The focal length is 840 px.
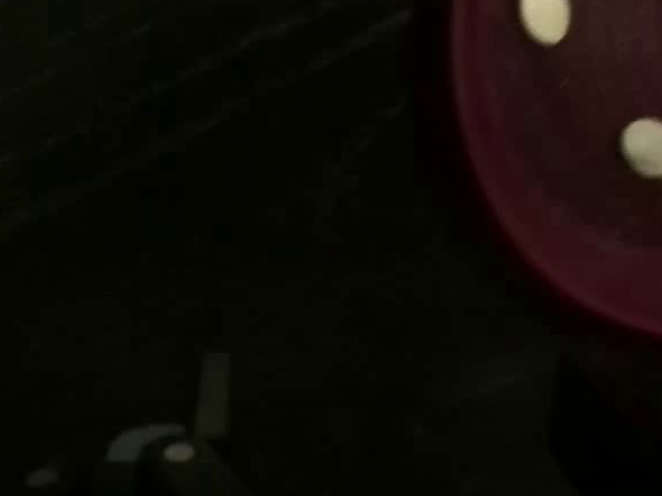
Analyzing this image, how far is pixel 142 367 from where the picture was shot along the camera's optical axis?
0.781 ft

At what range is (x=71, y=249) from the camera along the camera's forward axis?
223mm

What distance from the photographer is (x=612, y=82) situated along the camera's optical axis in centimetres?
24.6

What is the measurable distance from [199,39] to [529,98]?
0.092 metres

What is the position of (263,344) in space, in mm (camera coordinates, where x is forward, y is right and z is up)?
(245, -20, -29)

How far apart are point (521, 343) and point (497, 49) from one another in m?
0.089

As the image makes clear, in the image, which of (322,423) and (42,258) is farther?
(322,423)

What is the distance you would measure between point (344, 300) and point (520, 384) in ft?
0.219

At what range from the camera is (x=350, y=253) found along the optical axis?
0.796 ft

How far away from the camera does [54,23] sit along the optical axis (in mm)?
205

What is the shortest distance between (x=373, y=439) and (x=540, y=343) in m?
0.060

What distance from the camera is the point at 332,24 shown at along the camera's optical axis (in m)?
0.222

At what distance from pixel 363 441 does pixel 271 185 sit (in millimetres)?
89

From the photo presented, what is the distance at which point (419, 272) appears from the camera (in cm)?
25.0

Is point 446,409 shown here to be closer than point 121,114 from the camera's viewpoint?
No

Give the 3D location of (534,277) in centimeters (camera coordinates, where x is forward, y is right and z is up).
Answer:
(25.5, 5.9, -0.9)

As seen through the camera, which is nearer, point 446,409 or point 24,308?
point 24,308

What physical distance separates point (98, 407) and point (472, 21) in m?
0.148

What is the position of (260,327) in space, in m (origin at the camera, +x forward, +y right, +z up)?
(0.243, -0.021, -0.023)

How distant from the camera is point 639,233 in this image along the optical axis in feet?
0.866

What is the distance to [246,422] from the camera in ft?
0.827
